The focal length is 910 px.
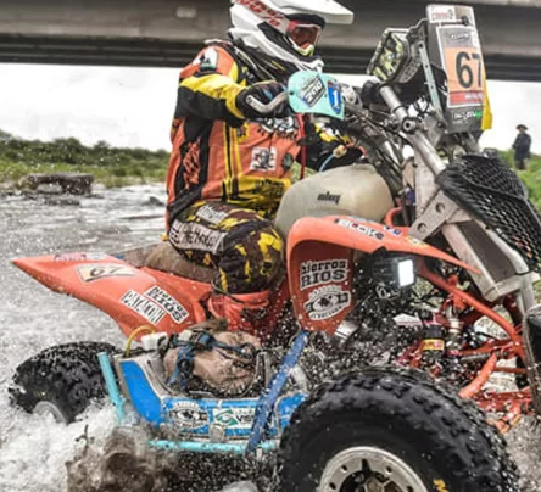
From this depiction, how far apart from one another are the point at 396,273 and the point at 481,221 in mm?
361

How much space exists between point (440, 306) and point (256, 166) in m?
1.11

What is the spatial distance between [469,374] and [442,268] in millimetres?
464

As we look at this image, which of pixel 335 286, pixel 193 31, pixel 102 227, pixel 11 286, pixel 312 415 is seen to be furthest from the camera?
pixel 193 31

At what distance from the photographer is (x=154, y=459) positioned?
3928 millimetres

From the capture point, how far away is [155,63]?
102 ft

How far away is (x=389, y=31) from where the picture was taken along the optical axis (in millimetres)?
3710

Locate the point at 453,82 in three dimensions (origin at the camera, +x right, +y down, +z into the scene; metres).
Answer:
(0.68, -0.61, 3.35)

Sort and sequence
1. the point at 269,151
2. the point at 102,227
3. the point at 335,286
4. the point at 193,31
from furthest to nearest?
1. the point at 193,31
2. the point at 102,227
3. the point at 269,151
4. the point at 335,286

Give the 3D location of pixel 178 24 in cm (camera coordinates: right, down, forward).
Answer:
(-256, -618, 2583)

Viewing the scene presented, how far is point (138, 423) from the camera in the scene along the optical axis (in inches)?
155

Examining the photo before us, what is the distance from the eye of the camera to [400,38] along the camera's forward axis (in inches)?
139

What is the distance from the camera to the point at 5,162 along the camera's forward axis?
108ft

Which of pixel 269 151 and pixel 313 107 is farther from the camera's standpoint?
pixel 269 151

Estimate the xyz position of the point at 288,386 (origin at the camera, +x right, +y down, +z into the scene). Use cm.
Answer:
(7, 54, 348)

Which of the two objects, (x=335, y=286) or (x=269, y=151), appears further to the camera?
(x=269, y=151)

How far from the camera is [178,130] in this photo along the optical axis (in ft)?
14.0

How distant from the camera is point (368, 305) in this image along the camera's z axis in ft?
11.6

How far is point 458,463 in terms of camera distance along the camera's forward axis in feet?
8.90

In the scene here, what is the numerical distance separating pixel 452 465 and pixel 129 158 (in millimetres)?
34914

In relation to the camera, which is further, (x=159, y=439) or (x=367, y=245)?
(x=159, y=439)

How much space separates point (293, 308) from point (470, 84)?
3.92 feet

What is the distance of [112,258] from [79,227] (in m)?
12.0
